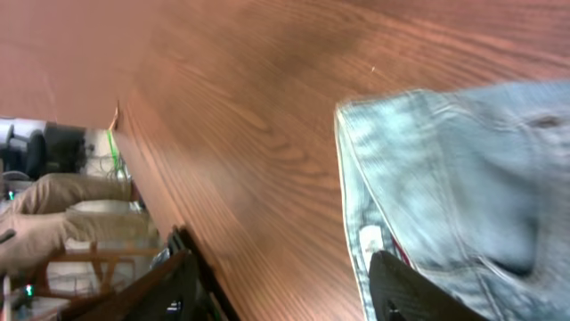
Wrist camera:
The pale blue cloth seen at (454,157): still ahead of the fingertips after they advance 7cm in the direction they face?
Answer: Yes
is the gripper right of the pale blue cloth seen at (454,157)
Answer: No
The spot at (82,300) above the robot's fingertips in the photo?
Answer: No
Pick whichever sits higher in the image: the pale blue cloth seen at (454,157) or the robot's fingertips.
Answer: The pale blue cloth seen at (454,157)
